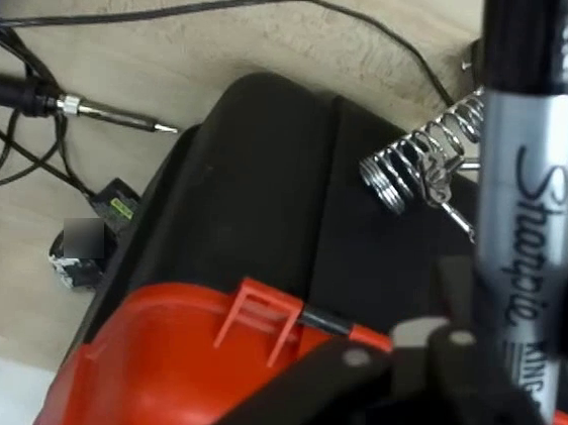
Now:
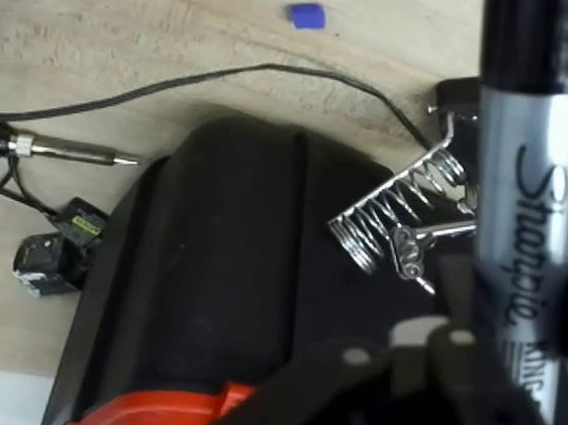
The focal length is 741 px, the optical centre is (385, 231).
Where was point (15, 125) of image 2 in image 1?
[65, 86]
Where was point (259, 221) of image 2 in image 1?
[289, 156]
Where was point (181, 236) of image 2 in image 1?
[210, 160]
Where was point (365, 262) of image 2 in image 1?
[394, 199]
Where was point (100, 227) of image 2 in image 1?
[135, 210]
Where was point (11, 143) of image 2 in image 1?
[59, 102]
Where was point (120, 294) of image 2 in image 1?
[147, 233]
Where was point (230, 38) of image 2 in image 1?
out of view
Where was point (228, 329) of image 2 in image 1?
[249, 240]
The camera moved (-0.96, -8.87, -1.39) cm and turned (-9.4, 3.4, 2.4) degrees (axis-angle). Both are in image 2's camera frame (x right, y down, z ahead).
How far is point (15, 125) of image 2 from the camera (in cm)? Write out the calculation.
Match in image 1: (65, 86)
Lens distortion: small
Corrected for the turn = (65, 86) rotated by (9.4, -3.4, -2.4) degrees = (-14, -36)
Disparity in y = -36 - 125 = -161 px
Pixels from centre = -36 - 231 = -267 px
Depth = (focal length * move down - pixels from centre * move ahead) / disparity = (741 * (-8.87) - (-267) * (-1.39)) / (-161) = (-6572.67 - 371.13) / (-161) = -6943.8 / (-161) = 43.1 cm
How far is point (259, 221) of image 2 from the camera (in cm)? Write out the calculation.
Match in image 1: (289, 156)
Lens distortion: small
Corrected for the turn = (289, 156) rotated by (9.4, -3.4, -2.4) degrees = (234, 34)
Disparity in y = 34 - 221 = -187 px
Pixels from centre = 34 - 231 = -197 px
Depth = (focal length * move down - pixels from centre * move ahead) / disparity = (741 * (-8.87) - (-197) * (-1.39)) / (-187) = (-6572.67 - 273.83) / (-187) = -6846.5 / (-187) = 36.6 cm
